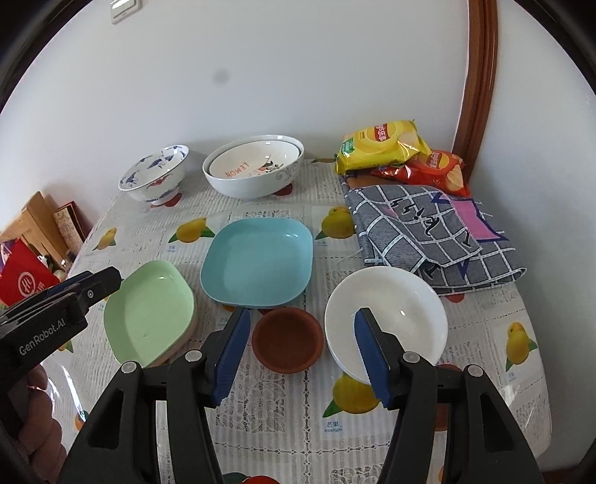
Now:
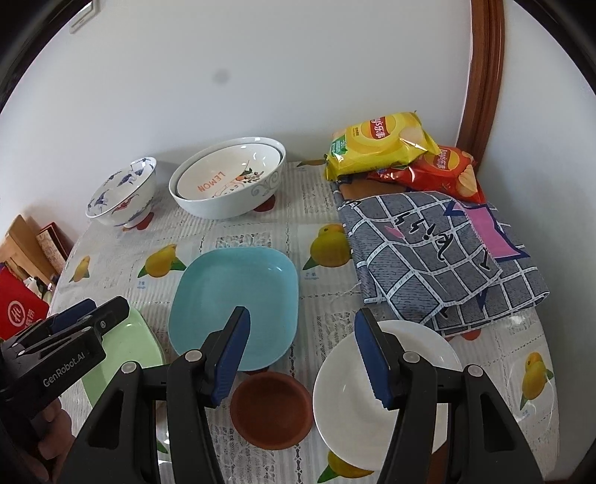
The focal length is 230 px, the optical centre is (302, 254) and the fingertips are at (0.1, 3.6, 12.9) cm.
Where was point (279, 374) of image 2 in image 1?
[294, 308]
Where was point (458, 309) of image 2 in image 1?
[442, 273]
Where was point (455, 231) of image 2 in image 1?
[441, 215]
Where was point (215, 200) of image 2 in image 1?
[243, 181]
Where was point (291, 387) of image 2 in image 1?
[304, 318]
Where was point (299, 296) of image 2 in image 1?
[313, 256]
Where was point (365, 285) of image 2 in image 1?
[365, 250]
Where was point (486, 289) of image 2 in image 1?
[467, 260]
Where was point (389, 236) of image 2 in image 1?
[385, 213]
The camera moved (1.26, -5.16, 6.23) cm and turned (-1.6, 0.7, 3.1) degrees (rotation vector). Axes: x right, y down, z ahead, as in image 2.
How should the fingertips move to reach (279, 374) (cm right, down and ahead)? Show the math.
Same point in image 1: (294, 308)
Lens distortion: too large to triangulate
Depth ≈ 17.8 cm
Right of the camera ≈ -2.0 cm
Down from the camera ≈ 10.3 cm
Offset = (right, down, depth) - fingertips = (-2.0, 10.3, 17.8) - (0.1, 3.6, 12.9) = (-2.1, 6.7, 4.9) cm
If I closed now, would that point be between the fingertips? no
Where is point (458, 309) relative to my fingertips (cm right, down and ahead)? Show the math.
Same point in image 1: (442, 273)
Lens distortion: too large to triangulate
Depth ≈ 20.5 cm
Right of the camera ≈ 17.1 cm
Down from the camera ≈ 6.1 cm
Offset = (right, down, depth) - fingertips = (17.1, 6.1, 20.5) - (0.1, 3.6, 12.9) = (17.0, 2.5, 7.6) cm
If I closed now, would that point be between the fingertips? no
